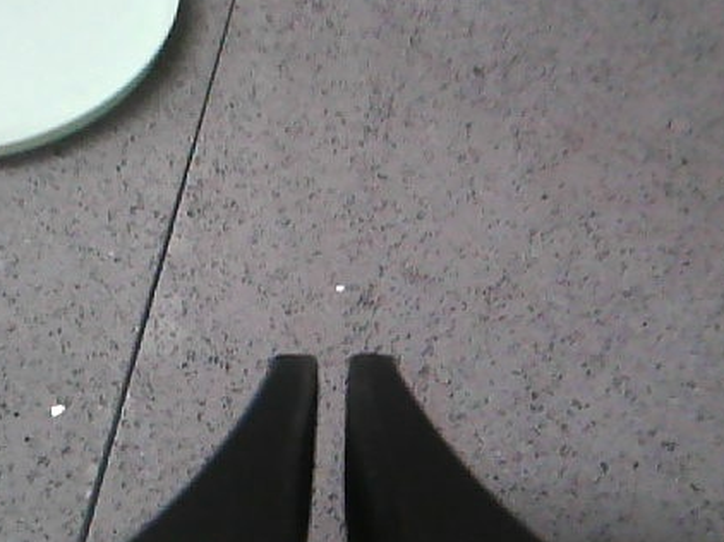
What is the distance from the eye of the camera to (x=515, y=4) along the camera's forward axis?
0.429 meters

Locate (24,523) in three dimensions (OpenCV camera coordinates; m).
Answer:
(-0.113, 0.085, 0.291)

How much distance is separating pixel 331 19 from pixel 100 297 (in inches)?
7.19

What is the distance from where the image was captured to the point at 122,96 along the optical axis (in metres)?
0.366

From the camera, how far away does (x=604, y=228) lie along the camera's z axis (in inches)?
14.24

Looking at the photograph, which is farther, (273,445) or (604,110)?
(604,110)

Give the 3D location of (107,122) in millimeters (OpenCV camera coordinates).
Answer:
(-115, -67, 378)

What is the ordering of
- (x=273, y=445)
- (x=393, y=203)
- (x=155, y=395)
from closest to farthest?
(x=273, y=445)
(x=155, y=395)
(x=393, y=203)

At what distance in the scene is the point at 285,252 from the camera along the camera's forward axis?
0.348 meters

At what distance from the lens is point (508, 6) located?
0.428 m

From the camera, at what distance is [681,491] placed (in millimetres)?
312

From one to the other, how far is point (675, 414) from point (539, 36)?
7.67 inches

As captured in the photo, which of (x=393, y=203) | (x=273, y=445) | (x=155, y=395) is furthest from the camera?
(x=393, y=203)

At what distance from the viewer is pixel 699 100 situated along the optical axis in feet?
1.315

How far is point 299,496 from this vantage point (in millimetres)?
94

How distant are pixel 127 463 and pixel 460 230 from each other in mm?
159

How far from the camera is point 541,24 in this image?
0.422 m

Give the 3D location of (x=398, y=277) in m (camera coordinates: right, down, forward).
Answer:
(0.015, 0.002, 0.343)

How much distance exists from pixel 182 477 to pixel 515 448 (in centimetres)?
11.7

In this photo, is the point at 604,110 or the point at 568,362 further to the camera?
the point at 604,110

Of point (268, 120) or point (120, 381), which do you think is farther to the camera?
point (268, 120)

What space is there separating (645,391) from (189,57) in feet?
0.824

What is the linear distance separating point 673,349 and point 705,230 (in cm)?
6.1
